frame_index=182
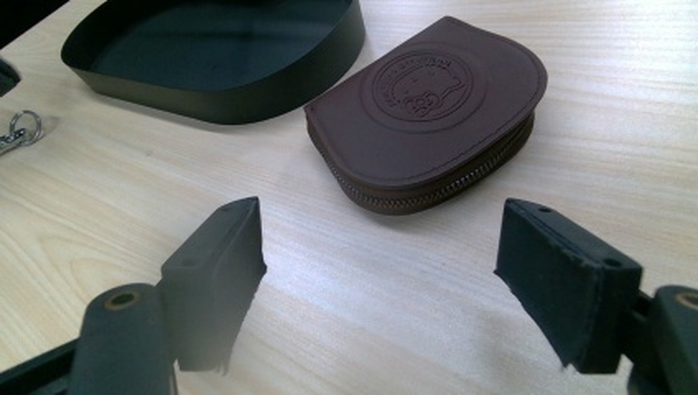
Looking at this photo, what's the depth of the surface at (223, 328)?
I'd say 7.2 centimetres.
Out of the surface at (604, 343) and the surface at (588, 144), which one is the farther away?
The surface at (588, 144) is more distant.
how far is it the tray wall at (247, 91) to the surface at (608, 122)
My estimate is 19.2 centimetres.
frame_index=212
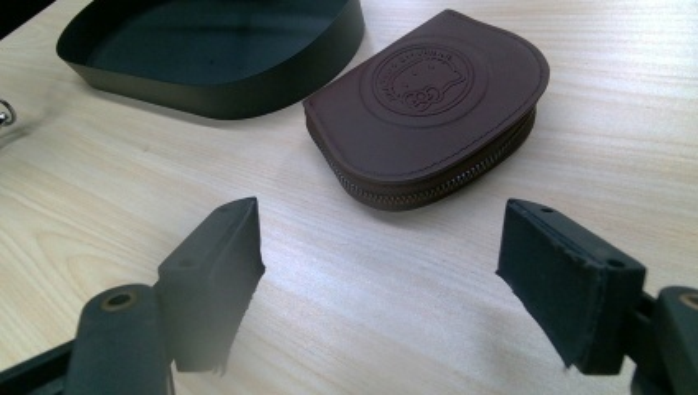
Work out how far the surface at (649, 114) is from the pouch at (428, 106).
It's about 10.1 centimetres.
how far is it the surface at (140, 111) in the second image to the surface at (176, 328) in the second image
Around 25.5 centimetres.
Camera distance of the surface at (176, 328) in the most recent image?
I'd estimate 6.8 centimetres.
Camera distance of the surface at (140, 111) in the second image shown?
Its depth is about 27.1 centimetres.
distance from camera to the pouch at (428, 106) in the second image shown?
I'd estimate 16.2 centimetres.
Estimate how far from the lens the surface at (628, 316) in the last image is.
6.6 centimetres or so.
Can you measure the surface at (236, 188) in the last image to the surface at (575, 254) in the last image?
Around 17.1 centimetres, point to point.
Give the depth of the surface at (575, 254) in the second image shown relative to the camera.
It's roughly 6.9 centimetres from the lens.
